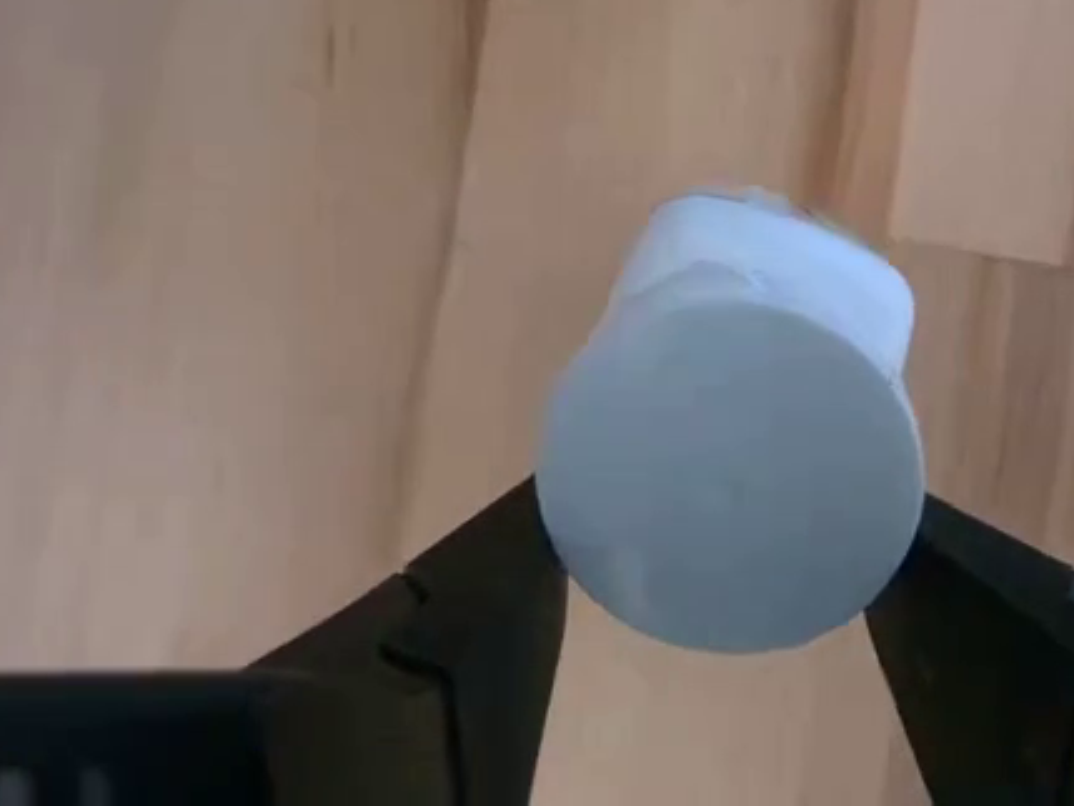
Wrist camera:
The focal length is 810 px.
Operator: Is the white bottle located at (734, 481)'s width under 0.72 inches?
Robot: Nope
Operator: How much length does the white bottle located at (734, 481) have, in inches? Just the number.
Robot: 2.0
